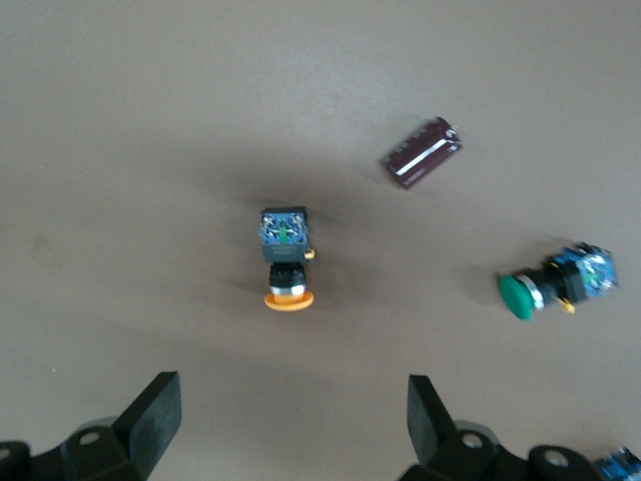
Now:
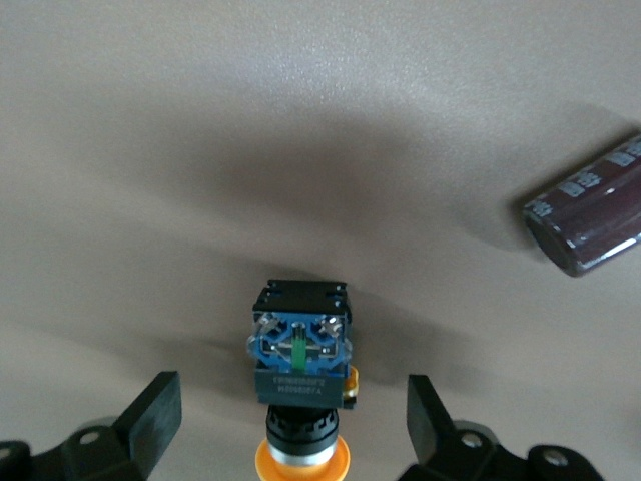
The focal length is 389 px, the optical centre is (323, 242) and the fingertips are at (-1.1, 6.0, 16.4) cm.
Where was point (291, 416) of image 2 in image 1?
[281, 268]
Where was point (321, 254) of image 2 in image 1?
[291, 194]
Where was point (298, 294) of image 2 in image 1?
[281, 209]
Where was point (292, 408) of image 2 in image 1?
[281, 264]
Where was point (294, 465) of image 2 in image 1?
[284, 294]
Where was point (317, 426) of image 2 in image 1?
[294, 273]
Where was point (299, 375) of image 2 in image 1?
[283, 244]
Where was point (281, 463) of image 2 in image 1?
[278, 294]
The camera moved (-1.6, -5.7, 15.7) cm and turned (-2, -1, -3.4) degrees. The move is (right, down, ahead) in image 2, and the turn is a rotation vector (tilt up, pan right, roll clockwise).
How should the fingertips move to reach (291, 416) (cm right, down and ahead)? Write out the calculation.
Same point in image 1: (281, 268)
Lens distortion: small
Without the rotation = (281, 268) rotated by (2, 1, 3.4) degrees = (287, 252)
Shift in y = 252 - 416 = -164 px
Pixels from centre = 252 - 242 = 10 px
Depth = (focal length * move down - pixels from centre * move ahead) / shift = (389 * (-5.7) - 10 * 15.7) / (-164) = (-2217.3 - 157) / (-164) = -2374.3 / (-164) = 14.5 cm
Right of the camera = (x - centre x) * depth / focal length = (291 - 323) * 14.5 / 389 = -1.2 cm
Down from the camera = (y - centre y) * depth / focal length = (416 - 242) * 14.5 / 389 = 6.5 cm
From the fingertips = (right, down, depth) - fingertips = (-1.2, 6.5, 14.5) - (-1.1, 6.0, 16.4) = (-0.1, 0.5, -1.9) cm
Would closing now pinch that exact spot? yes
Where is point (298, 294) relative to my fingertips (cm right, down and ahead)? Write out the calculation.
Same point in image 1: (281, 209)
Lens distortion: small
Without the rotation = (281, 209) rotated by (2, 1, 3.4) degrees = (290, 193)
Shift in y = 193 - 294 = -101 px
Pixels from centre = 193 - 242 = -49 px
Depth = (focal length * move down - pixels from centre * move ahead) / shift = (389 * (-5.7) - (-49) * 15.7) / (-101) = (-2217.3 - (-769.3)) / (-101) = -1448 / (-101) = 14.3 cm
Right of the camera = (x - centre x) * depth / focal length = (298 - 323) * 14.3 / 389 = -0.9 cm
Down from the camera = (y - centre y) * depth / focal length = (294 - 242) * 14.3 / 389 = 1.9 cm
From the fingertips = (right, down, depth) - fingertips = (-0.9, 1.9, 14.3) - (-1.1, 6.0, 16.4) = (0.2, -4.1, -2.1) cm
Would closing now pinch that exact spot? no
